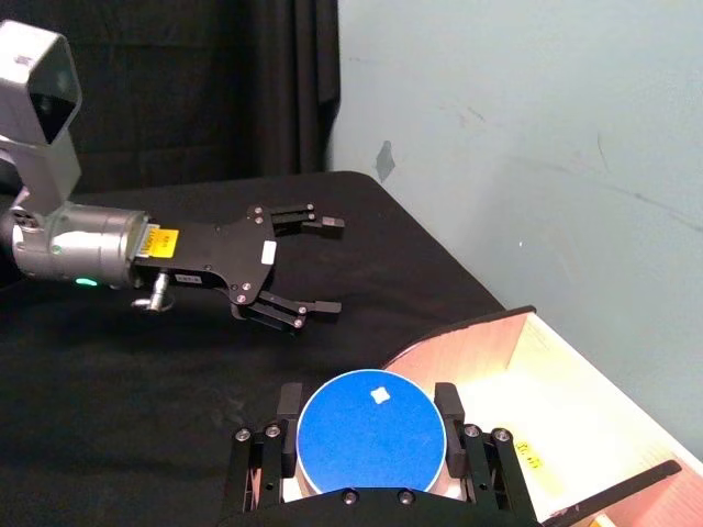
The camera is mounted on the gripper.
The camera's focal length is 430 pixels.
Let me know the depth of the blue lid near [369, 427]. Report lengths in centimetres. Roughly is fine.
Maybe 14 centimetres.
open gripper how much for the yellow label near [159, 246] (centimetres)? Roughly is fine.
Probably around 2 centimetres.
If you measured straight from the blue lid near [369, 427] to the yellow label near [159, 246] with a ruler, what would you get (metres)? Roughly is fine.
roughly 0.23 metres
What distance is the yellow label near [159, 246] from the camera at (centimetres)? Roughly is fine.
That's 31 centimetres.
